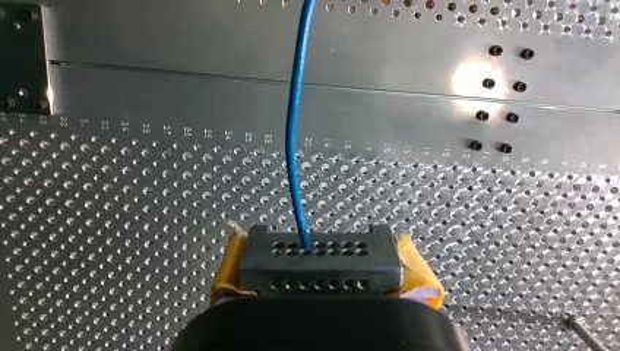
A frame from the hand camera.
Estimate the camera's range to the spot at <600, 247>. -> 0.477 m
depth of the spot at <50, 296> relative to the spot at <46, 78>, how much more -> 0.076 m
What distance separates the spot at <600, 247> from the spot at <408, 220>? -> 0.211 m
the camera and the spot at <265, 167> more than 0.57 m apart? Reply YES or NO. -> NO
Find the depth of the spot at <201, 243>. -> 0.473 m
